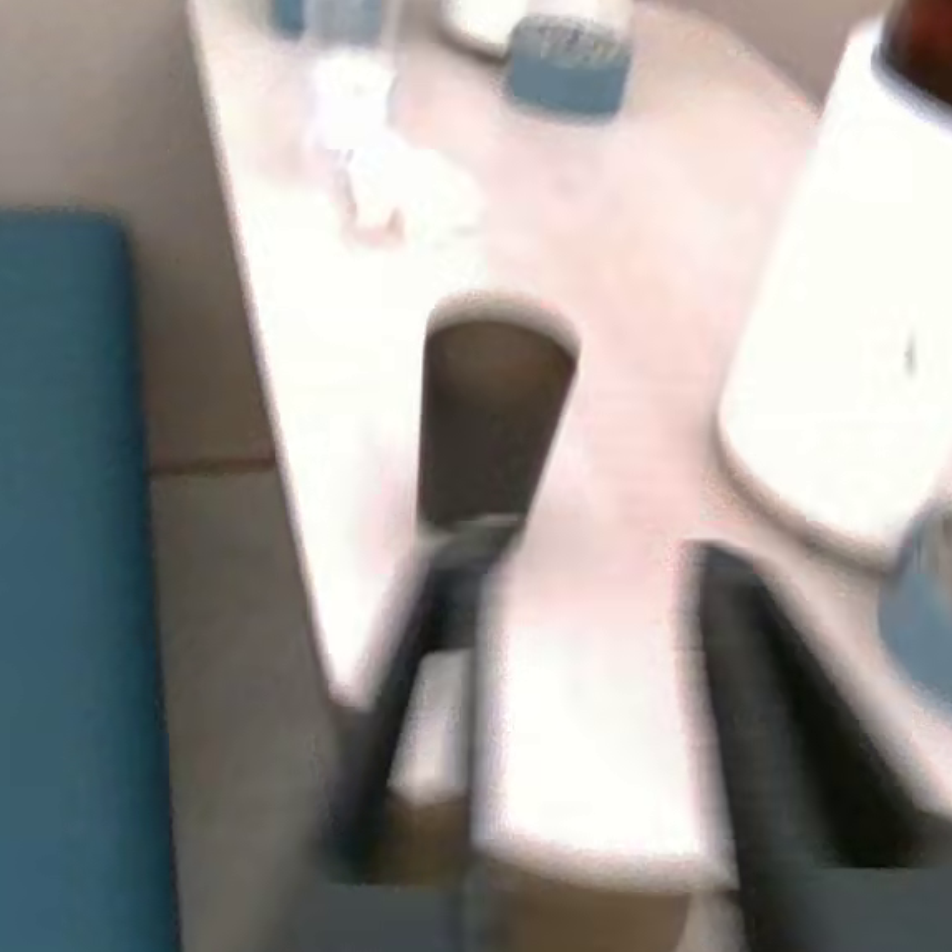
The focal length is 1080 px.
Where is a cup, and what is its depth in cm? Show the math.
Location: (496, 412)
Edges: (422, 412), (560, 418)
Size in the image = sqrt((560 - 422)^2 + (418 - 412)^2) = 138 px
True size: about 6.6 cm
Distance = focal length * true size / size in the image = 1080 * 6.6 / 138 = 51.7 cm
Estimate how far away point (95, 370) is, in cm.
111.8
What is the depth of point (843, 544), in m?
0.616
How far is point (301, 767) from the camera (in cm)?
137.9
